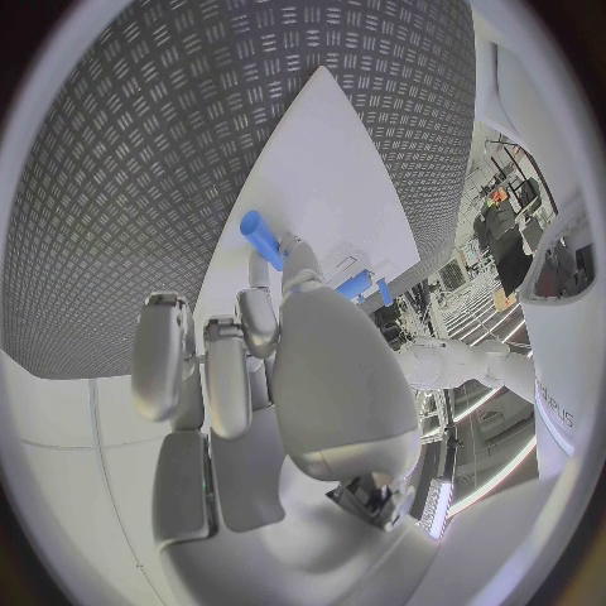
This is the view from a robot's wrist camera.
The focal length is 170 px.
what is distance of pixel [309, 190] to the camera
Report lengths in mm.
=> 101 mm.
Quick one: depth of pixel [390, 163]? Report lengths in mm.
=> 99 mm.
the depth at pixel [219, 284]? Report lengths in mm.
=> 148 mm.
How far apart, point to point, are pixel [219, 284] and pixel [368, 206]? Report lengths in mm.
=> 146 mm.
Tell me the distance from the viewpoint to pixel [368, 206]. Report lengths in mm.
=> 130 mm.
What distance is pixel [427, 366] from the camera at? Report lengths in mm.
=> 323 mm.
